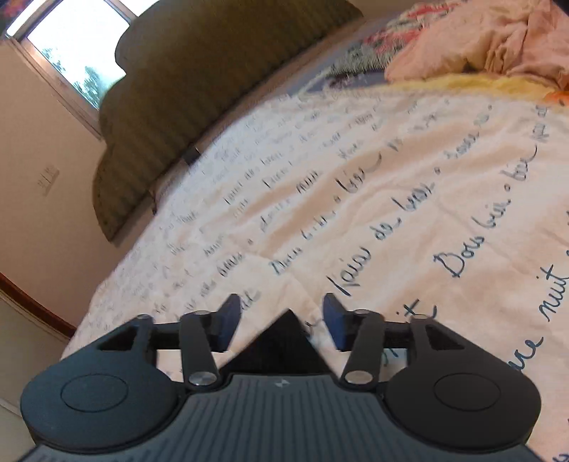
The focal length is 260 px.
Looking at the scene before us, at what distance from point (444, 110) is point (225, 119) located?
48.21 inches

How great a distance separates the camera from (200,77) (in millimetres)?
1137

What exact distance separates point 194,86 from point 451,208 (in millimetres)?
1365

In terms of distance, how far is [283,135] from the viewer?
0.433m

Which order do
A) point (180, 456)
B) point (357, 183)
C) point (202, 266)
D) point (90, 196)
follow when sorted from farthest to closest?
point (90, 196) > point (202, 266) > point (357, 183) > point (180, 456)

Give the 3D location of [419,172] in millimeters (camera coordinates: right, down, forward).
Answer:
(118, -58, 204)

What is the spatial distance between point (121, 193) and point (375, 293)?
1.380m

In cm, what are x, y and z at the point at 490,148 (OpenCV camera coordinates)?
(17.7, -7.8, 16.7)

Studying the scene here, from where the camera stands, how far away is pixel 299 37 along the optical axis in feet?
4.141

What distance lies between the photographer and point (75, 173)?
1.054m

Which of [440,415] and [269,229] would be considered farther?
[269,229]

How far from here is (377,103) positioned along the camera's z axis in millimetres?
338

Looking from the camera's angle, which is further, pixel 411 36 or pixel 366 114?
pixel 411 36

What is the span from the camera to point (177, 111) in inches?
45.69

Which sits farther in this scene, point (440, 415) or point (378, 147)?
point (378, 147)

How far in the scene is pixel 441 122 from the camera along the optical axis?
0.739 ft

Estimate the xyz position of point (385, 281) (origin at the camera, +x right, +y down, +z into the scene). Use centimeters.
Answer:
(6.8, 2.8, 16.6)

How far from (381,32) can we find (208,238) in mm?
860

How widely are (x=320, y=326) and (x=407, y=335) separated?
101mm

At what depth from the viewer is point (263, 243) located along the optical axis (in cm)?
28.0

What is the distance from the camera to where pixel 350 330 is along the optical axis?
95mm

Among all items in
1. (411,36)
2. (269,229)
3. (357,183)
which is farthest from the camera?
(411,36)

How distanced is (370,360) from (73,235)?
1.613 m
